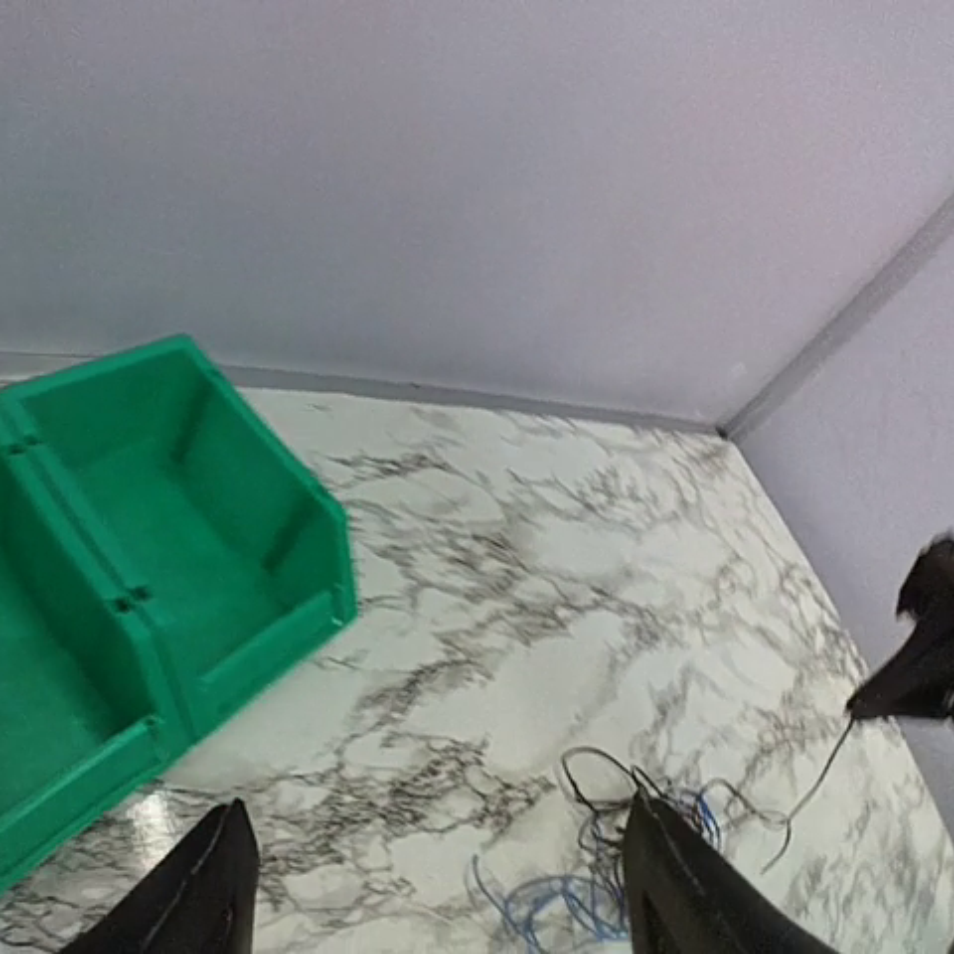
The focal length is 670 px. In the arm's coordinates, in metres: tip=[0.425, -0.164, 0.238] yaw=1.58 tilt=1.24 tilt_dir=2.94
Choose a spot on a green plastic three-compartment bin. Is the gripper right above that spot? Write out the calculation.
Green plastic three-compartment bin: pixel (44, 585)
Spot straight below the gripper: (185, 924)
Error right in the picture ≈ -0.097 m
Error up in the picture ≈ 0.132 m
Picture right, in the arm's axes = (cos(yaw), sin(yaw)) = (cos(1.58), sin(1.58)) = (-0.009, 1.000)
Picture up, in the arm's axes = (-sin(yaw), cos(yaw)) = (-1.000, -0.009)
Move = error right × picture right + error up × picture up = -0.097 × (-0.009, 1.000) + 0.132 × (-1.000, -0.009) = (-0.131, -0.098) m
Goal = tip + move = (0.425, -0.164) + (-0.131, -0.098) = (0.294, -0.262) m
Distance to move = √((-0.131)² + (-0.098)²) = 0.164 m
Lined up (within 0.02 m)? 0.164 ≥ 0.02, so no
